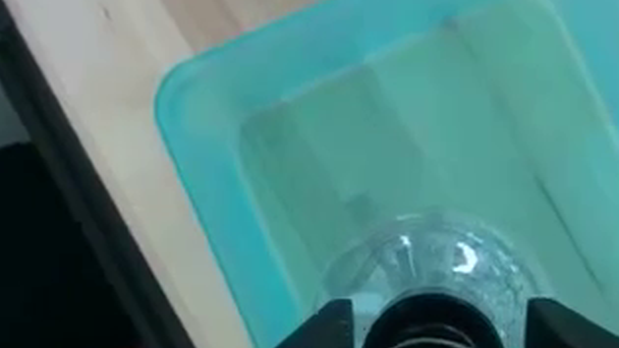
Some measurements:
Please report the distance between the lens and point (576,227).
28.3 cm
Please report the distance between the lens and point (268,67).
31.3 cm
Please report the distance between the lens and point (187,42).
32.8 cm
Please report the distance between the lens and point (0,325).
58.3 cm
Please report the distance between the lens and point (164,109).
25.7 cm
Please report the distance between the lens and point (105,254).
31.8 cm
